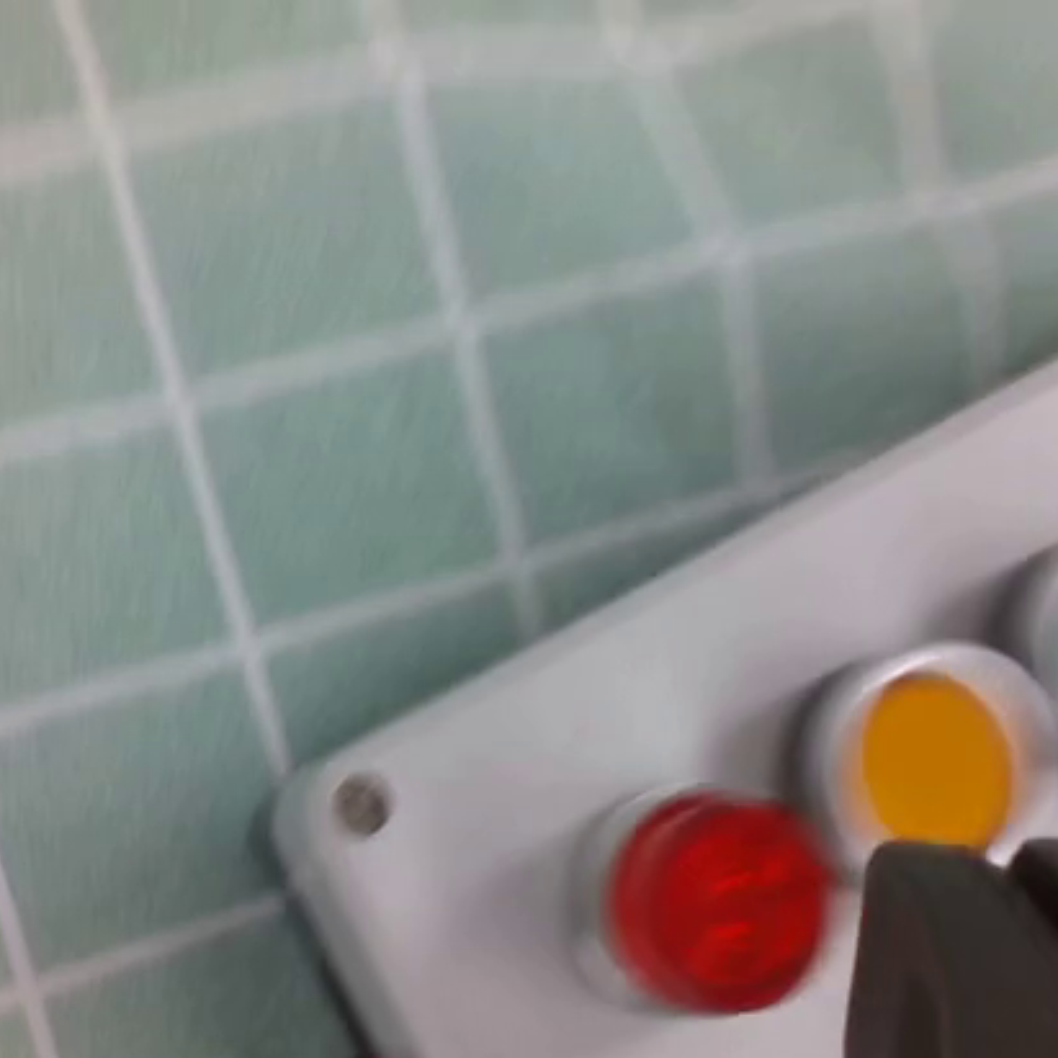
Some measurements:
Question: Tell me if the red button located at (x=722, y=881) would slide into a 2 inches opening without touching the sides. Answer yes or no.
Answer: Yes.

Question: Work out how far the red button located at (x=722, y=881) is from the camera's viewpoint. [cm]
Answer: That's 17.7 centimetres.

